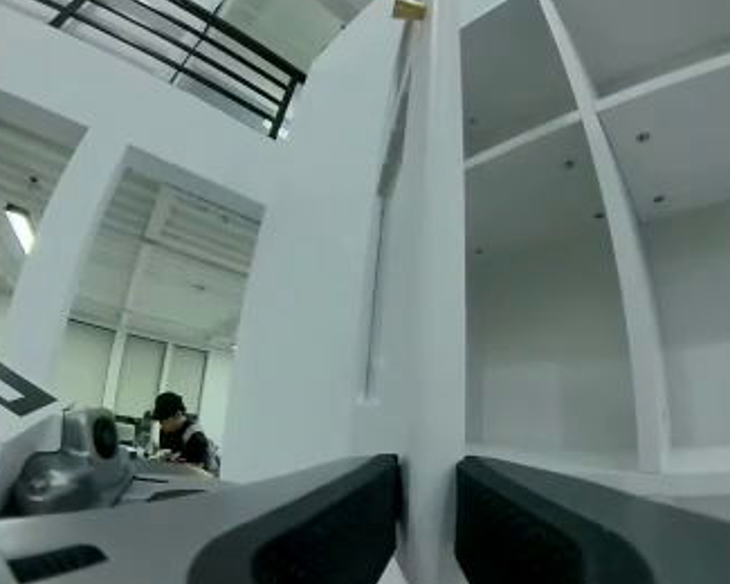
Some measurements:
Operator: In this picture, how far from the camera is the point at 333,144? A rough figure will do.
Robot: 1.38 metres.
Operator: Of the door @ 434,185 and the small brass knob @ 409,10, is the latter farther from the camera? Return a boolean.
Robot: true
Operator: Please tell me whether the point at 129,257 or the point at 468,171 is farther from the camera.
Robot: The point at 129,257 is the more distant one.
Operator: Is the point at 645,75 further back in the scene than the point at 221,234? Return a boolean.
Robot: false
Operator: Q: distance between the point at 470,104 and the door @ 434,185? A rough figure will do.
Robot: Estimated: 0.60 metres.
